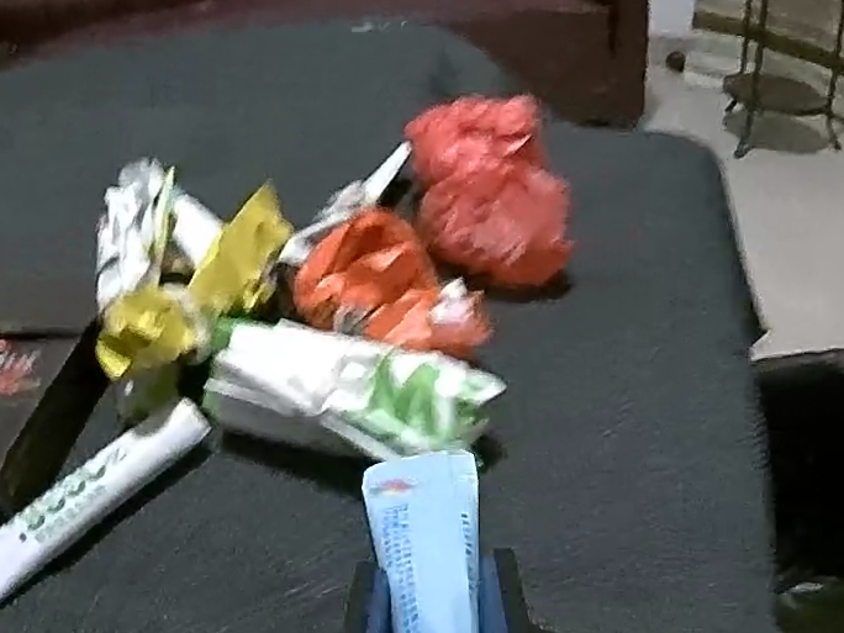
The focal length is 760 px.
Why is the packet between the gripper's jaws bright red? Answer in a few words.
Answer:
It's light blue, not red
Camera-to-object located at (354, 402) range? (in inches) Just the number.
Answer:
6.6
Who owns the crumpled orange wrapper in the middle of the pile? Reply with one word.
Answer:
Unknown
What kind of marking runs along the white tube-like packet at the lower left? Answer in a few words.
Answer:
Green lettering
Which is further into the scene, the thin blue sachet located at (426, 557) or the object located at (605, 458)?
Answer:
object located at (605, 458)
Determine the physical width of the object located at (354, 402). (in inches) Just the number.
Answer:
0.9
